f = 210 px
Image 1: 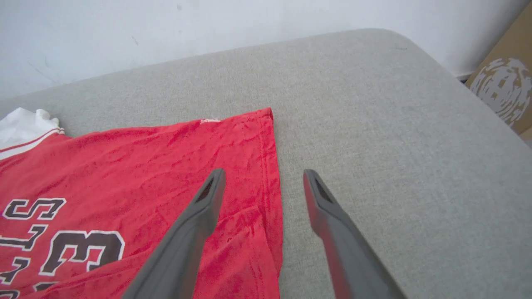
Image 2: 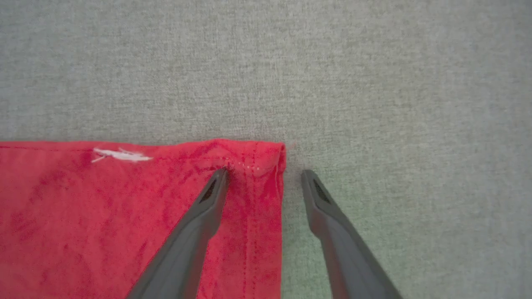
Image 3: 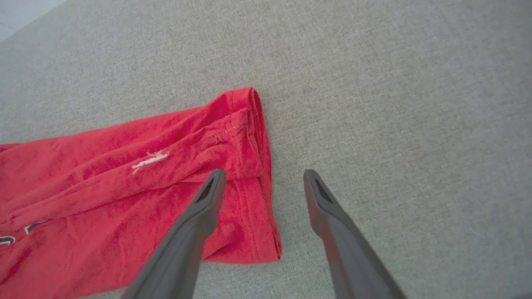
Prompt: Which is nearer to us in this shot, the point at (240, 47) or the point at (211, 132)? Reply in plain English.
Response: Between the point at (240, 47) and the point at (211, 132), the one more in the foreground is the point at (211, 132).

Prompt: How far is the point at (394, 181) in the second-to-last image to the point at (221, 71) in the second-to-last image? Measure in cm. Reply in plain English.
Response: Taking depth into account, the point at (394, 181) in the second-to-last image and the point at (221, 71) in the second-to-last image are 10.7 centimeters apart.

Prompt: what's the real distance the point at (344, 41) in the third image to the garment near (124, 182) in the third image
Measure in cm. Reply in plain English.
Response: The straight-line distance between the point at (344, 41) in the third image and the garment near (124, 182) in the third image is 19.2 centimeters.

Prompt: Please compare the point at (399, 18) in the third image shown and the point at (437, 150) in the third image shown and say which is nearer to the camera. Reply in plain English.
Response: Comparing the point at (399, 18) in the third image shown with the point at (437, 150) in the third image shown, the nearer to the camera is the point at (437, 150) in the third image shown.

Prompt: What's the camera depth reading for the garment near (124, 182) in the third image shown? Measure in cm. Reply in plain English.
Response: The depth at the garment near (124, 182) in the third image shown is 14.3 centimeters.

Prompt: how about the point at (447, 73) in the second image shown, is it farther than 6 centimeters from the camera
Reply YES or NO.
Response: YES

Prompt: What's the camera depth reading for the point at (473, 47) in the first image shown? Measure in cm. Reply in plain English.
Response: The estimated depth of the point at (473, 47) in the first image shown from the camera is 63.1 centimeters.

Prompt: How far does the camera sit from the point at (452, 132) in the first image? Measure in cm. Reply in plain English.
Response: The distance from the camera to the point at (452, 132) in the first image comes out to 23.2 centimeters.

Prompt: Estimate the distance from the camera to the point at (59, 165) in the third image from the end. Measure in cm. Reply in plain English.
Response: The point at (59, 165) in the third image from the end has a depth from the camera of 24.0 centimeters.

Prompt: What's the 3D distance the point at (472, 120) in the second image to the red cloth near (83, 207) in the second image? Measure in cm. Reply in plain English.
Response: The point at (472, 120) in the second image and the red cloth near (83, 207) in the second image are 21.1 centimeters apart.

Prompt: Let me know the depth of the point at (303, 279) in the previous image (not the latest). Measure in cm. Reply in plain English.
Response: The point at (303, 279) in the previous image (not the latest) lies at roughly 10.1 centimeters from the camera.

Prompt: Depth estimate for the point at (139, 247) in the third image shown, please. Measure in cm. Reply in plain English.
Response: In camera coordinates, the point at (139, 247) in the third image shown has a depth of 14.2 centimeters.

